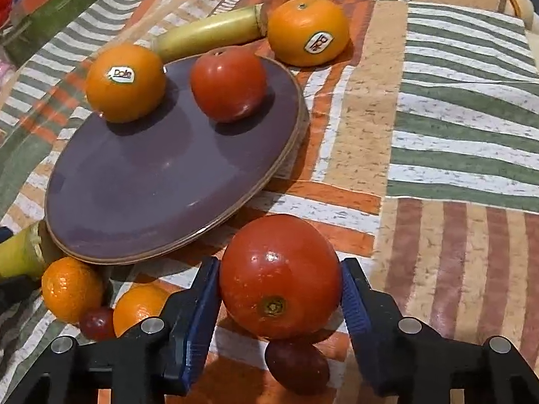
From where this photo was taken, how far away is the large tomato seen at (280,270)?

About 9.5 cm

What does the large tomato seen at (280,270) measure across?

About 4.2 cm

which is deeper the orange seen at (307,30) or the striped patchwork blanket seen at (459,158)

The orange

